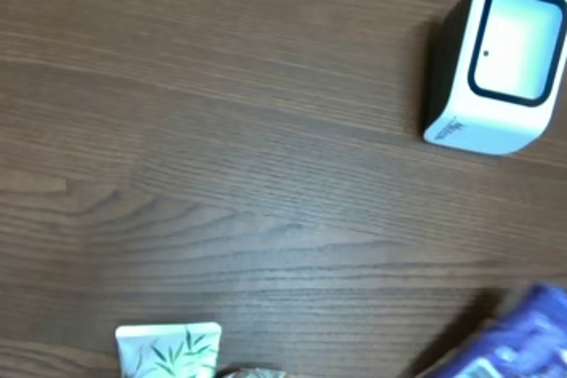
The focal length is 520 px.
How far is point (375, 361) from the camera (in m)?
0.425
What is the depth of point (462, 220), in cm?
45.7
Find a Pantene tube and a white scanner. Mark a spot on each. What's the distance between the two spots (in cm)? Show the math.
Pantene tube: at (168, 351), depth ≈ 37.9 cm
White scanner: at (503, 36), depth ≈ 40.0 cm
Gap across the image ≈ 34.8 cm
Depth gap = 40.0 - 37.9 = 2.1 cm
Straight-line distance = √(gap across the image² + depth gap²) = √(34.8² + 2.1²) = 34.9 cm
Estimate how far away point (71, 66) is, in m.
0.412
